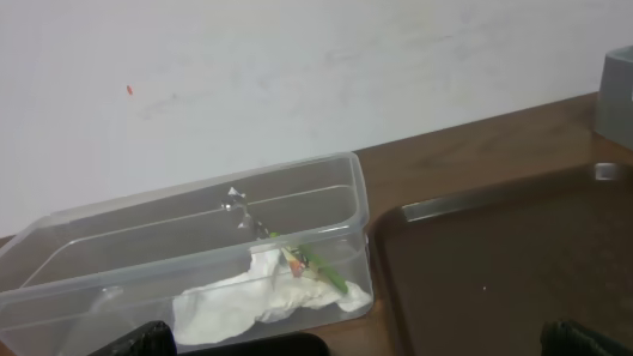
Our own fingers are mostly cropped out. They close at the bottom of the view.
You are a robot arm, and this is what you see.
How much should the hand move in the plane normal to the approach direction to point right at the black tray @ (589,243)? right 20.6 cm; down 11.4 cm
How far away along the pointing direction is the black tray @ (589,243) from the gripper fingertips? ~22.5 cm
